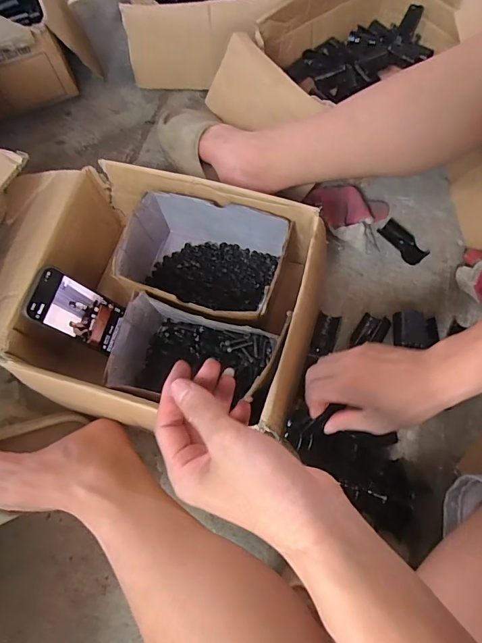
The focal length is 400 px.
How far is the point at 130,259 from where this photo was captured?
21.37 inches

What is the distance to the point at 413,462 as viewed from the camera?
19.97 inches

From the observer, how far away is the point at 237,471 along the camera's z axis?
22.8 cm

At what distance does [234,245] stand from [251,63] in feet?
0.92

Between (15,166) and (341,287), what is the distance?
475mm

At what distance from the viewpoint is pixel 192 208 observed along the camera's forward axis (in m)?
0.56

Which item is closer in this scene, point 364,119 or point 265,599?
point 265,599

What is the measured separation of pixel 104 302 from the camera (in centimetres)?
54.3

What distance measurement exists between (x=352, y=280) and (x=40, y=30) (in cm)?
67.0

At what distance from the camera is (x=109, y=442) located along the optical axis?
0.46m

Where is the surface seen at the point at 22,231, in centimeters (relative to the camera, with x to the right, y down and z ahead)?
(-30.0, -12.4, 54.2)

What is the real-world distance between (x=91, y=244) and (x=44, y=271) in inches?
4.79

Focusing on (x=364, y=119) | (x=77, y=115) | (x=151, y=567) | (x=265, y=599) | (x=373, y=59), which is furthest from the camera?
(x=77, y=115)

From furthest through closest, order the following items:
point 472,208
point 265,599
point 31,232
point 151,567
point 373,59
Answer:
1. point 373,59
2. point 472,208
3. point 31,232
4. point 151,567
5. point 265,599

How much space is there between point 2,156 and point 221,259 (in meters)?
0.32

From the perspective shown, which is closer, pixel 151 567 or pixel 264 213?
pixel 151 567

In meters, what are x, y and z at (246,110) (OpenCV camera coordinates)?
(0.009, -0.339, 0.635)

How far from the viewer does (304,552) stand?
0.694ft

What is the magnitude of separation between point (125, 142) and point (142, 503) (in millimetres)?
627

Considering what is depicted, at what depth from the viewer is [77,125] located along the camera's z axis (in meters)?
0.75

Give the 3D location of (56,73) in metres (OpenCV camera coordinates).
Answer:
(-0.339, -0.456, 0.727)

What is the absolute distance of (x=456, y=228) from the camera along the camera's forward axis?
62.9cm
